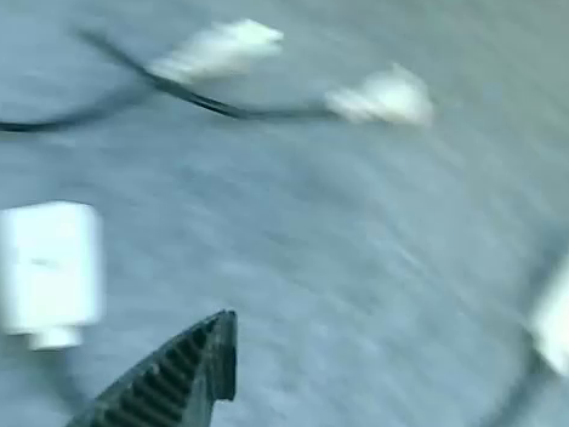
real distance point (513, 200) to point (450, 210) (inches) = 1.3
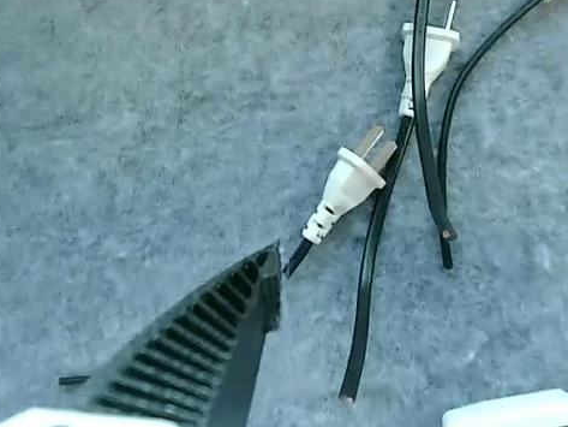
real distance point (538, 116) to point (562, 284) (inches) = 3.0
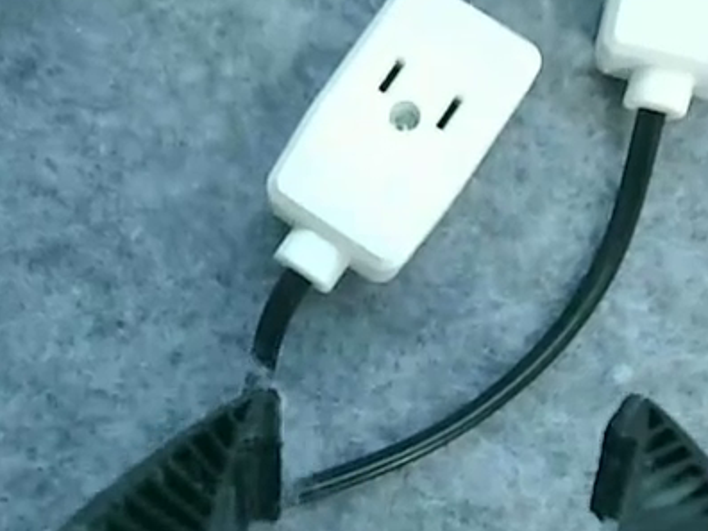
real distance point (220, 278) to point (90, 156) (inches) = 1.3
